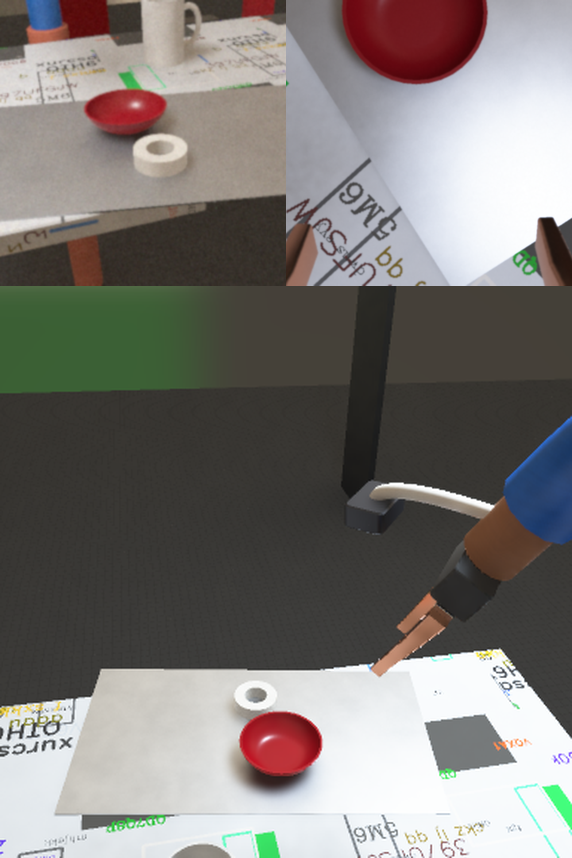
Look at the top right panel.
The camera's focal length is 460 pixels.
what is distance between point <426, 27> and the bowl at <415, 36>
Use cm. Roughly 1.2 cm.
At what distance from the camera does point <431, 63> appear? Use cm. Roughly 35.9 cm.
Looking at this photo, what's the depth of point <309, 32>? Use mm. Roughly 365 mm.
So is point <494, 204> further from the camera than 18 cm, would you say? Yes.
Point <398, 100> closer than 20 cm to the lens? No.
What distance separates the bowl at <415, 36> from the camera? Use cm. Roughly 36.3 cm.
